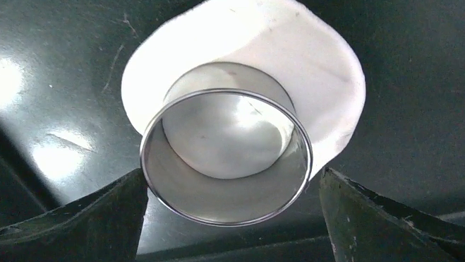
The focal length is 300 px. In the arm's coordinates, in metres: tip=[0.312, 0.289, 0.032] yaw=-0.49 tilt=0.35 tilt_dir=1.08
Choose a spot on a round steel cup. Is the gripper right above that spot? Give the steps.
Round steel cup: pixel (225, 200)
Spot straight below the gripper: (233, 166)
Error right in the picture ~ -0.003 m
Error up in the picture ~ -0.011 m
Picture right, in the arm's axes = (cos(yaw), sin(yaw)) = (cos(-0.49), sin(-0.49)) = (0.882, -0.471)
Picture up, in the arm's axes = (-sin(yaw), cos(yaw)) = (0.471, 0.882)
Move = error right * picture right + error up * picture up = -0.003 * (0.882, -0.471) + (-0.011) * (0.471, 0.882) = (-0.008, -0.008) m
New position = tip + move = (0.312, 0.289) + (-0.008, -0.008) = (0.304, 0.281) m
Distance to move = sqrt((-0.008)**2 + (-0.008)**2) = 0.011 m
Lined up (within 0.02 m)? 0.011 < 0.02, so yes
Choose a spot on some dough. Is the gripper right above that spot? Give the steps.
Dough: pixel (328, 73)
Spot straight below the gripper: (233, 166)
Error right in the picture ~ 0.041 m
Error up in the picture ~ 0.049 m
Picture right, in the arm's axes = (cos(yaw), sin(yaw)) = (cos(-0.49), sin(-0.49)) = (0.882, -0.471)
Picture up, in the arm's axes = (-sin(yaw), cos(yaw)) = (0.471, 0.882)
Move = error right * picture right + error up * picture up = 0.041 * (0.882, -0.471) + 0.049 * (0.471, 0.882) = (0.059, 0.024) m
New position = tip + move = (0.312, 0.289) + (0.059, 0.024) = (0.371, 0.313) m
Distance to move = sqrt(0.059**2 + 0.024**2) = 0.064 m
Lined up (within 0.02 m)? 0.064 >= 0.02, so no
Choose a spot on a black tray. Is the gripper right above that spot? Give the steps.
Black tray: pixel (427, 73)
Spot straight below the gripper: (233, 166)
Error right in the picture ~ 0.090 m
Error up in the picture ~ 0.046 m
Picture right, in the arm's axes = (cos(yaw), sin(yaw)) = (cos(-0.49), sin(-0.49)) = (0.882, -0.471)
Picture up, in the arm's axes = (-sin(yaw), cos(yaw)) = (0.471, 0.882)
Move = error right * picture right + error up * picture up = 0.090 * (0.882, -0.471) + 0.046 * (0.471, 0.882) = (0.101, -0.002) m
New position = tip + move = (0.312, 0.289) + (0.101, -0.002) = (0.413, 0.287) m
Distance to move = sqrt(0.101**2 + (-0.002)**2) = 0.101 m
Lined up (within 0.02 m)? 0.101 >= 0.02, so no
